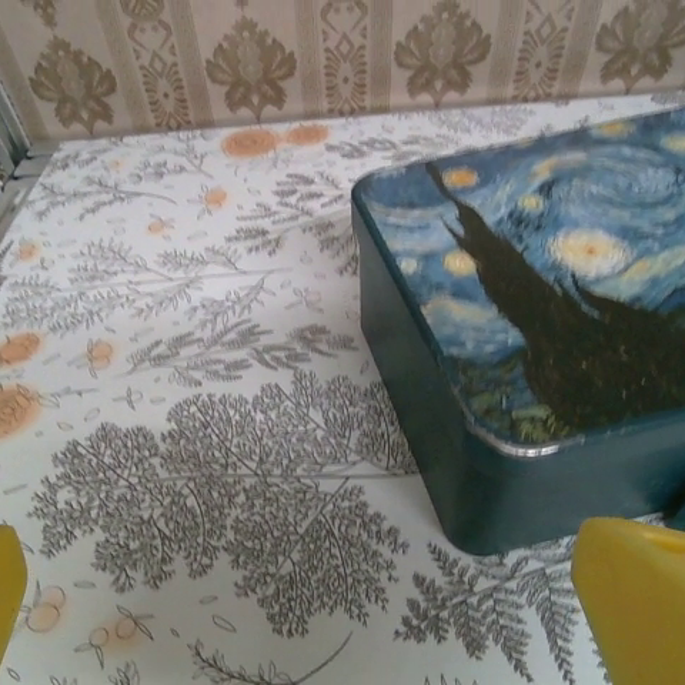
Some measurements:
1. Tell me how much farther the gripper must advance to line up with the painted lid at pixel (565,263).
~0.095 m
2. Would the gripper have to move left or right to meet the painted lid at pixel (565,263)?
right
